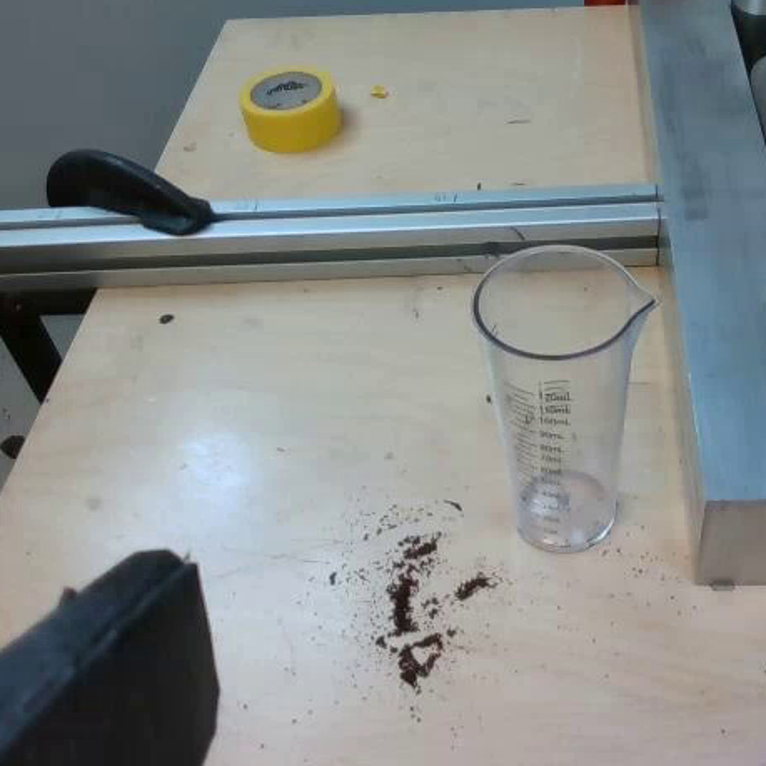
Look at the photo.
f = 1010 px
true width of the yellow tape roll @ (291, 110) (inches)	2.2
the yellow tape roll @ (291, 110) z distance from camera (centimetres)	58.7
